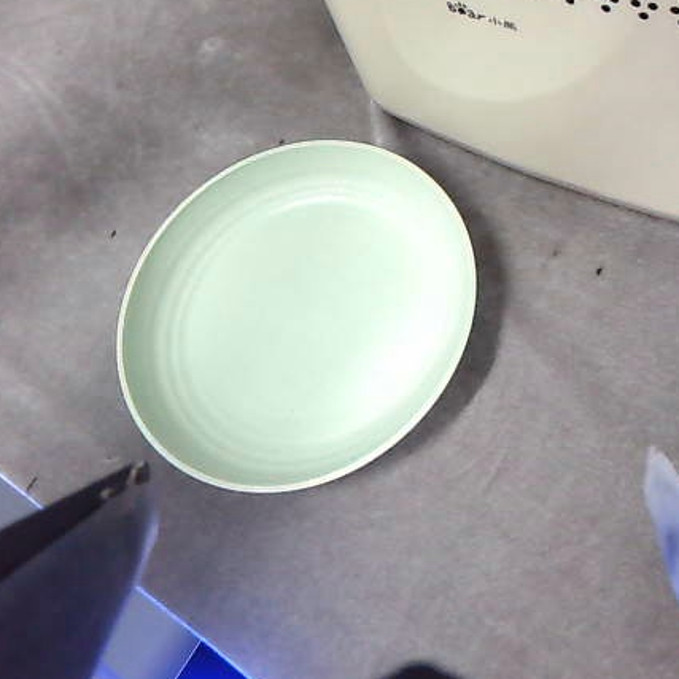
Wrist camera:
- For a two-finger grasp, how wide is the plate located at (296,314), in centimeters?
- Maybe 19.7 centimeters.
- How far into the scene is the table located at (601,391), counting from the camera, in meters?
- It's roughly 0.342 meters from the lens.
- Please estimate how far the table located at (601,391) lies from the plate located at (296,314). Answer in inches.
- 6.5 inches or so.
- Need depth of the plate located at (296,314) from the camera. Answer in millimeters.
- Looks like 390 millimeters.
